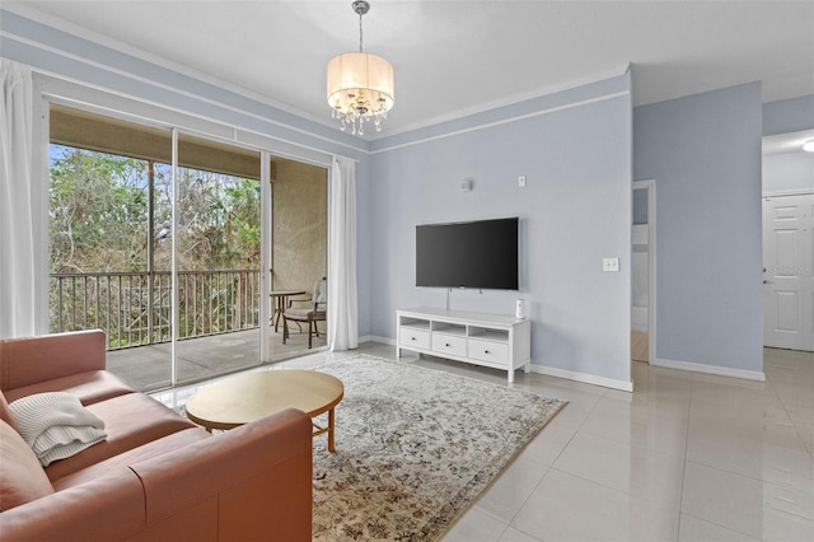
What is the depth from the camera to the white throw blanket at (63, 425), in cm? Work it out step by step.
Edges: (33, 452), (103, 420)
Real span parallel to the image plane ≈ 29.4 cm
Apparent span = sqrt((103 - 33)^2 + (452 - 420)^2) = 77 px
Focal length ≈ 380 px
Depth = focal length * real span / apparent span = 380 * 29.4 / 77 = 145.1 cm
